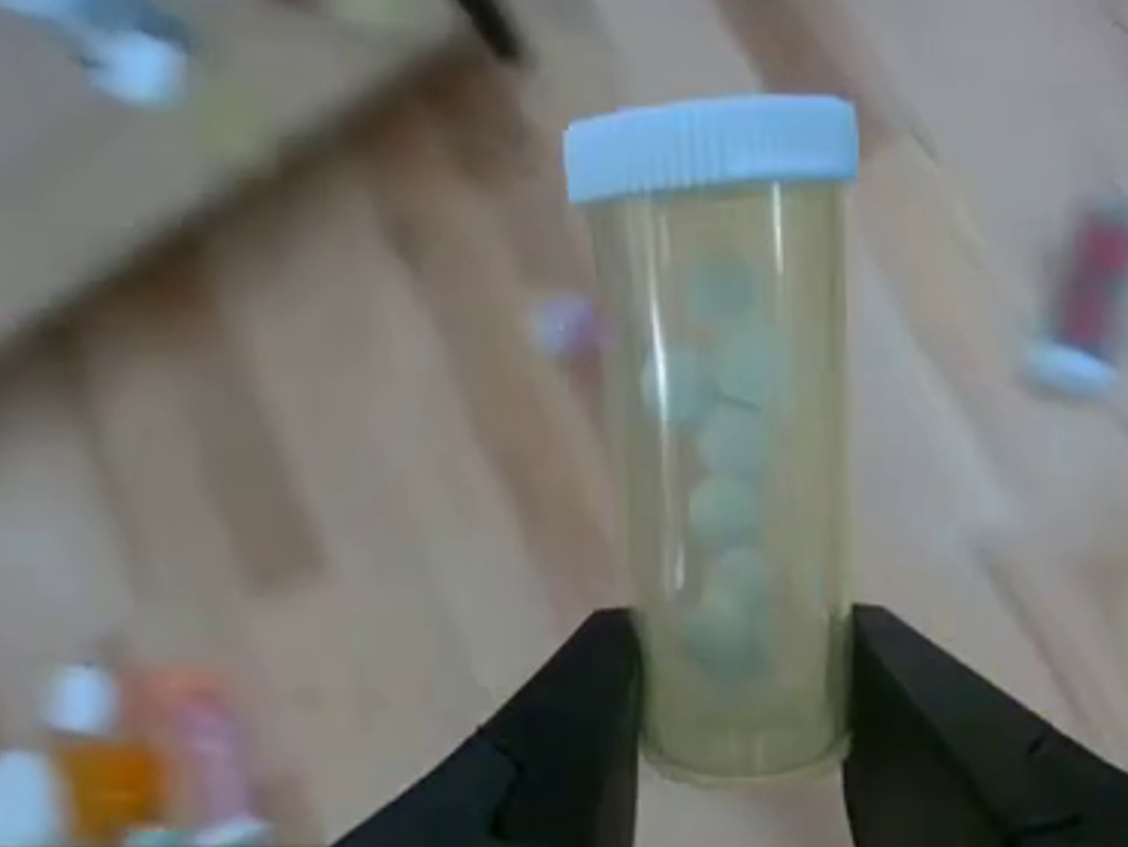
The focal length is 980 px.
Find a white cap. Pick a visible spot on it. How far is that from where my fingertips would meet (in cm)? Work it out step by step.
Where the fingertips would meet: pixel (726, 652), depth ≈ 10.9 cm
White cap: pixel (712, 149), depth ≈ 8.3 cm
Forward = object depth − fingertip depth = 8.3 − 10.9 = -2.6 cm
Right of the fingertips ≈ -0.4 cm
Down from the fingertips ≈ -4.7 cm
Distance = √(forward² + right² + down²) = √((-2.6)² + (-0.4)² + (-4.7)²) = 5.4 cm
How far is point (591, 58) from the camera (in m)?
0.420
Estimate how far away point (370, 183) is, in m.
0.449
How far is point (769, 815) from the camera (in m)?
0.360
